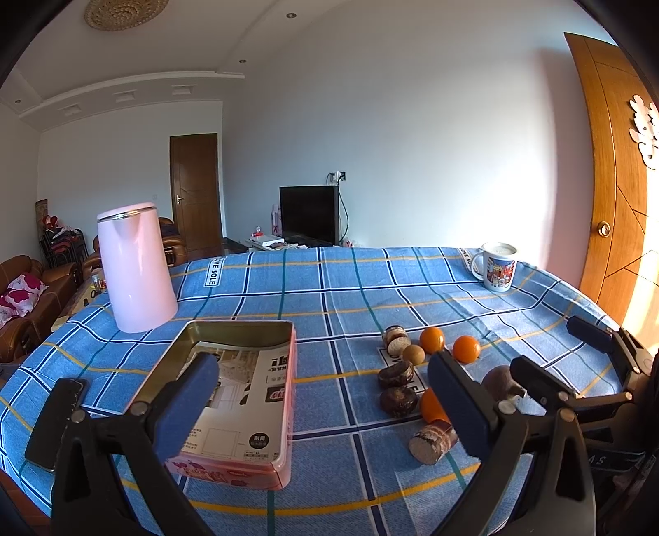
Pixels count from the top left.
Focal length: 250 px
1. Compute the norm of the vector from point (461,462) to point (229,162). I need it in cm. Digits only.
432.9
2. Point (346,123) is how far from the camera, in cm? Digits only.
160.0
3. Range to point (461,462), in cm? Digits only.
15.3
